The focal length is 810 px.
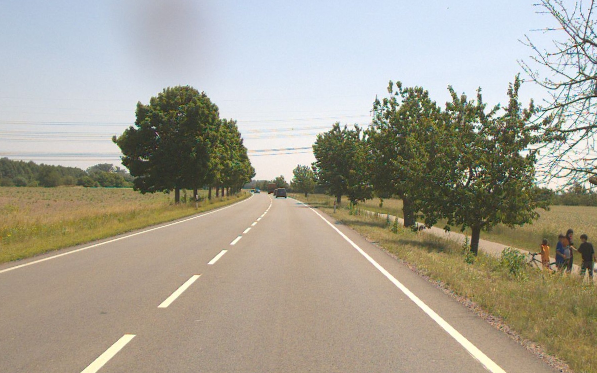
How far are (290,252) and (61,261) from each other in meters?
5.68

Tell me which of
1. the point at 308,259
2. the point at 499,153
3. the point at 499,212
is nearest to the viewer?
the point at 308,259

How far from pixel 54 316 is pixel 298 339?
3156 mm

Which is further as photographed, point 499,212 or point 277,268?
point 499,212

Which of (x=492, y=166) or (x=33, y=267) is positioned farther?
(x=492, y=166)

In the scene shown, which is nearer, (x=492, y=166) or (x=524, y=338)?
(x=524, y=338)

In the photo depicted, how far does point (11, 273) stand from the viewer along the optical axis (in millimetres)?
14140

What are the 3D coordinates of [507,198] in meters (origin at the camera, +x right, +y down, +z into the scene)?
(6.55, 0.37, 25.17)

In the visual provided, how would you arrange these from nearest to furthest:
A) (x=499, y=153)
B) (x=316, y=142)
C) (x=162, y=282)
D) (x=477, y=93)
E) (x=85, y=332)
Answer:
(x=85, y=332), (x=162, y=282), (x=477, y=93), (x=499, y=153), (x=316, y=142)

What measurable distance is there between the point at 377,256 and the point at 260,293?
7.43m

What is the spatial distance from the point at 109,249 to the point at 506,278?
9946 mm

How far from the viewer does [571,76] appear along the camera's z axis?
40.7 ft

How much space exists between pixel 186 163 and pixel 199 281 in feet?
186

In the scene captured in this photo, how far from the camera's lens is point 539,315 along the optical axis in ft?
33.5

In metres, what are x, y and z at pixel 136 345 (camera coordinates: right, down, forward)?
(-1.59, 1.48, 7.92)

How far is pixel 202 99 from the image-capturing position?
68145 millimetres

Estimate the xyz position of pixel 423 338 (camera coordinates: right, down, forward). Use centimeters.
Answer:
(131, 151, 840)

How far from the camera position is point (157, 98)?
68952mm

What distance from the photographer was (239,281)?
13692mm

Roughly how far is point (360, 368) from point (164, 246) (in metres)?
14.8

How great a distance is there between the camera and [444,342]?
8.21 metres

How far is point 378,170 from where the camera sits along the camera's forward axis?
40.0 metres

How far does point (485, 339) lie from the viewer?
8.46 meters
